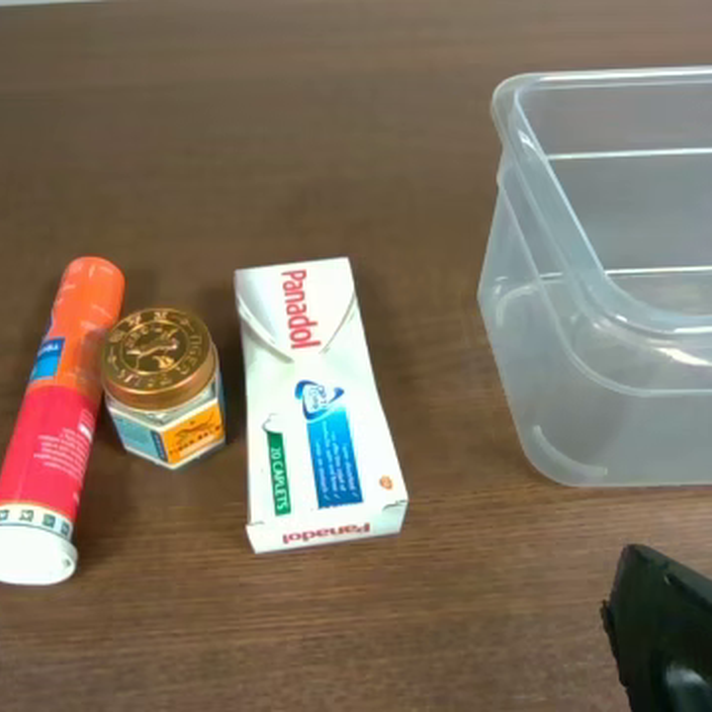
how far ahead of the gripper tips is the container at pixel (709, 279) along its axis Approximately 226 millimeters.
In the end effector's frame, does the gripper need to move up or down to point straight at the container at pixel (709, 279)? Down.
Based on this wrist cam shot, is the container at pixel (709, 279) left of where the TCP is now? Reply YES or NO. NO
